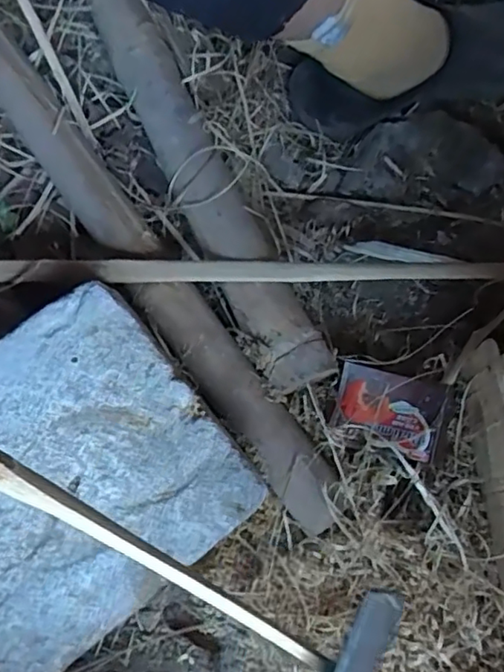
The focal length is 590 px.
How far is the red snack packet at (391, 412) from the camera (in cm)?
46.9
